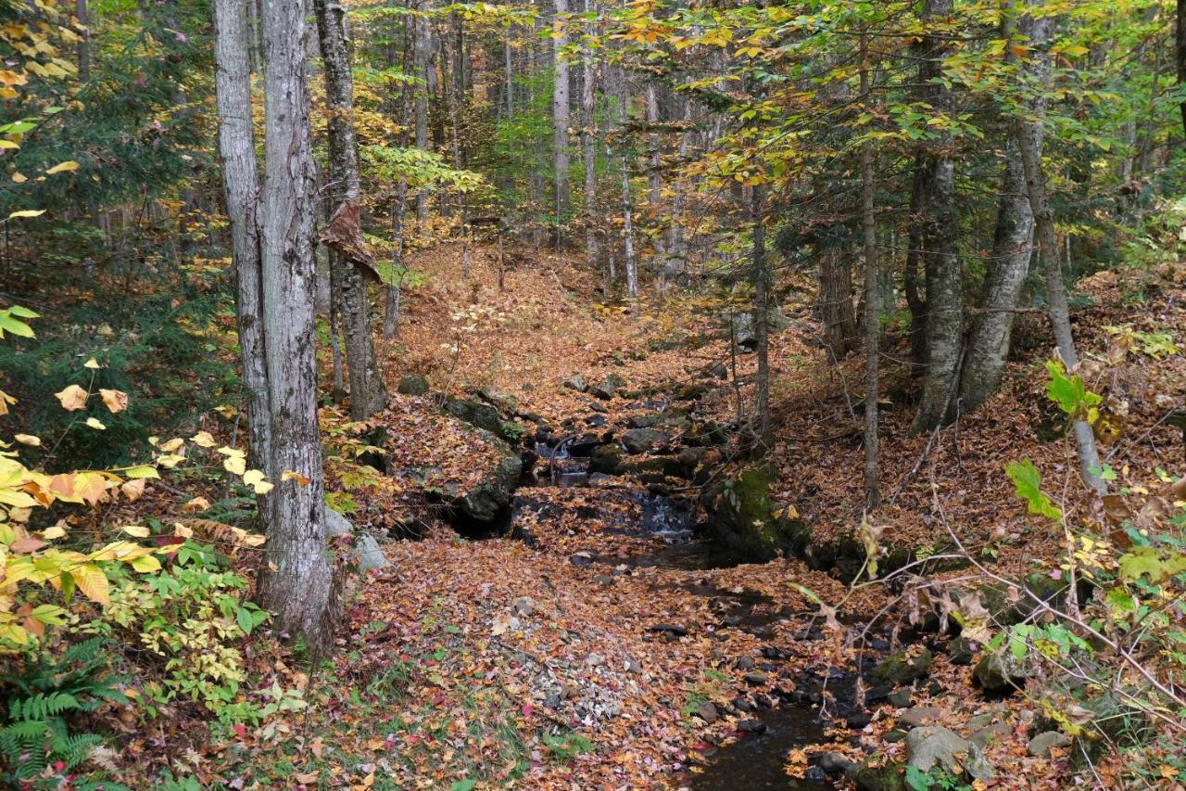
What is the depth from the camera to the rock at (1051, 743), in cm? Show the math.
Edge pixels: (1028, 752), (1066, 735)
True span across the view ~ 30.0 cm
Span in the image = sqrt((1066 - 1028)**2 + (752 - 735)**2) = 42 px
Focal length ~ 670 px
Distance from the camera = focal length * true span / span in the image = 670 * 30.0 / 42 = 478.6 cm
